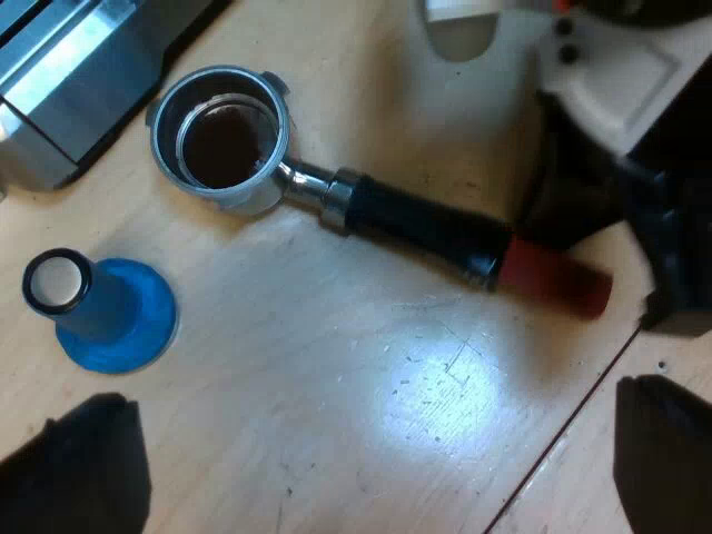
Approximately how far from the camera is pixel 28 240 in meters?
0.313

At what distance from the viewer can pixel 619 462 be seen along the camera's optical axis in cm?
12.1

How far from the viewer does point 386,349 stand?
11.93 inches

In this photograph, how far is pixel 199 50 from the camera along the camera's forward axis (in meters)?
0.339

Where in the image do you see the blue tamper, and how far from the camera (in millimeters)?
(106,312), 256 millimeters

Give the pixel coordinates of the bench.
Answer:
(367,378)

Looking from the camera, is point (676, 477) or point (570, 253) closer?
point (676, 477)

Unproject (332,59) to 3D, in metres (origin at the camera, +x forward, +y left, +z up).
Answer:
(0.339, 0.016, 0.112)

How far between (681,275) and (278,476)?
0.180 meters

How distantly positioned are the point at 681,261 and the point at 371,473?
15.7cm

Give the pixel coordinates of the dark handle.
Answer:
(423,223)

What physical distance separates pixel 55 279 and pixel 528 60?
9.54 inches

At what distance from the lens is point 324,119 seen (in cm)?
33.1

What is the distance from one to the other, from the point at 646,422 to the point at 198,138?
0.249 meters

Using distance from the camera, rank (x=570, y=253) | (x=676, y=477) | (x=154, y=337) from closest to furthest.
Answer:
(x=676, y=477) < (x=154, y=337) < (x=570, y=253)

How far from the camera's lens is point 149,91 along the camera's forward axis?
1.082 feet

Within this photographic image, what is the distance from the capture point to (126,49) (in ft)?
0.962

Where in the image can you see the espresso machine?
(78, 78)

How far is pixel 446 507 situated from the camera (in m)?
0.287

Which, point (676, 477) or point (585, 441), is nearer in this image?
point (676, 477)

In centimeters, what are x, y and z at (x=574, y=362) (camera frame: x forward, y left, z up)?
(30.4, -9.4, -3.5)
